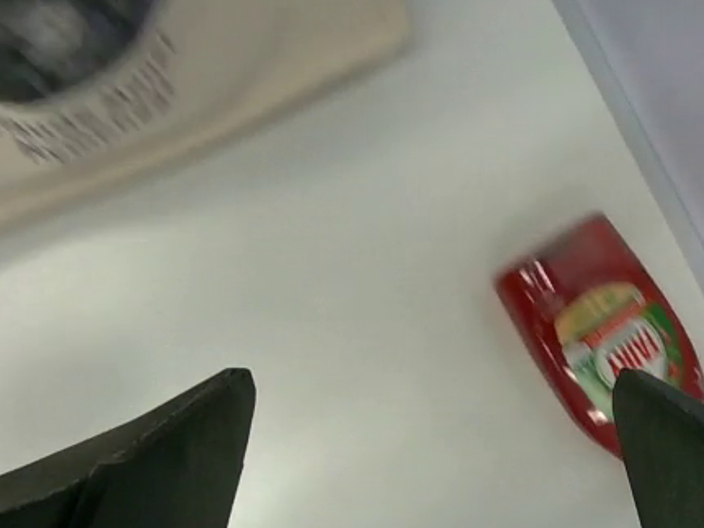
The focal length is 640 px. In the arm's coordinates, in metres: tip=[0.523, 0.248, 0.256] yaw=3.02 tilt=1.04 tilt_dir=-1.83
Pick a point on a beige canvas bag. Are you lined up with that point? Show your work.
Beige canvas bag: pixel (113, 36)
Going straight down, the gripper lands at: (342, 394)
Gap right in the image ≈ -0.108 m
Gap up in the image ≈ 0.147 m
Image right, in the arm's axes = (cos(yaw), sin(yaw)) = (cos(3.02), sin(3.02)) = (-0.993, 0.121)
Image up, in the arm's axes = (-sin(yaw), cos(yaw)) = (-0.121, -0.993)
Move = gap right × image right + gap up × image up = -0.108 × (-0.993, 0.121) + 0.147 × (-0.121, -0.993) = (0.089, -0.159) m
Goal = tip + move = (0.523, 0.248) + (0.089, -0.159) = (0.612, 0.089) m
Length of the move = √(0.089² + (-0.159)²) = 0.182 m
Lined up (within 0.02 m)? 0.182 ≥ 0.02, so no
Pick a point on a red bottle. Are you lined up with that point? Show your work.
Red bottle: pixel (592, 317)
Going straight down, the gripper lands at: (342, 394)
Gap right in the image ≈ 0.140 m
Gap up in the image ≈ 0.042 m
Image right, in the arm's axes = (cos(yaw), sin(yaw)) = (cos(3.02), sin(3.02)) = (-0.993, 0.121)
Image up, in the arm's axes = (-sin(yaw), cos(yaw)) = (-0.121, -0.993)
Move = gap right × image right + gap up × image up = 0.140 × (-0.993, 0.121) + 0.042 × (-0.121, -0.993) = (-0.144, -0.025) m
Goal = tip + move = (0.523, 0.248) + (-0.144, -0.025) = (0.379, 0.223) m
Length of the move = √((-0.144)² + (-0.025)²) = 0.146 m
Lined up (within 0.02 m)? 0.146 ≥ 0.02, so no
